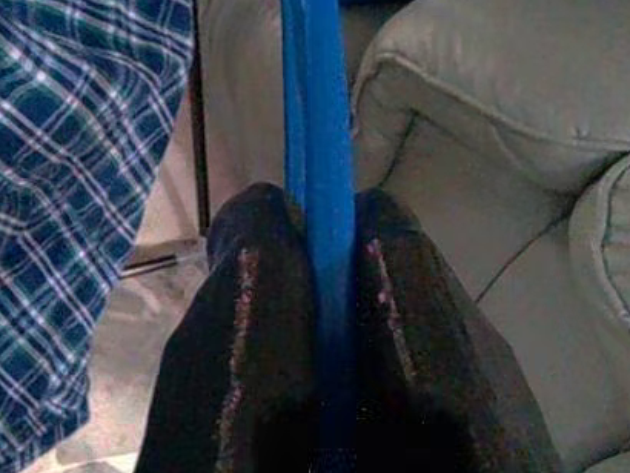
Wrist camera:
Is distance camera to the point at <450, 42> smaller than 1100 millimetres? yes
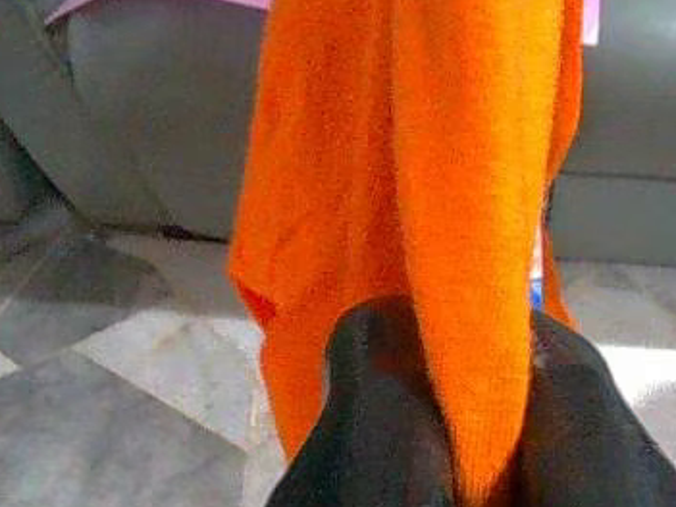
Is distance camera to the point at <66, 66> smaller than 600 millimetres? no
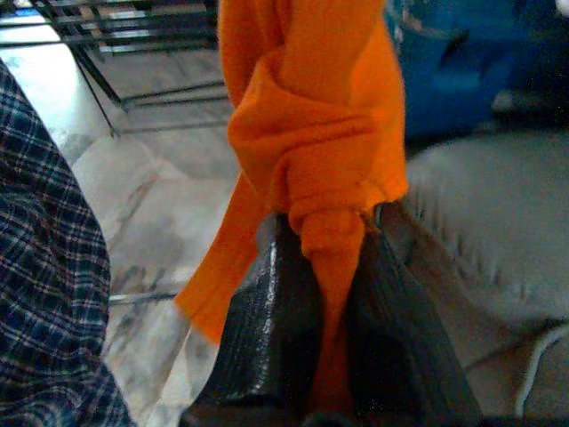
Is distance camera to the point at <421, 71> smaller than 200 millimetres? no
